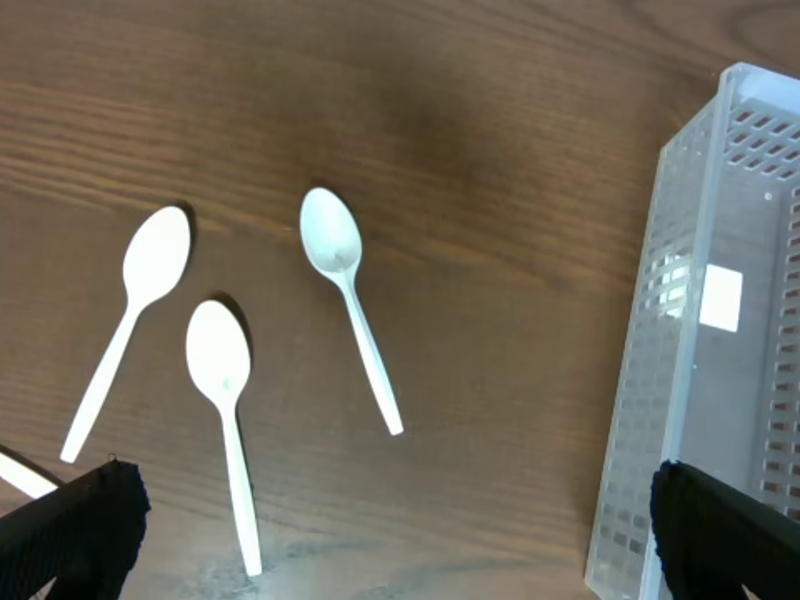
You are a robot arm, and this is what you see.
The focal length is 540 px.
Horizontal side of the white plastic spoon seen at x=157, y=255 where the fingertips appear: right
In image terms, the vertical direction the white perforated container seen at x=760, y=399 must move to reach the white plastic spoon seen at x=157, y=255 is up.
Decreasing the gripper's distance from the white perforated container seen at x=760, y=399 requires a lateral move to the right.
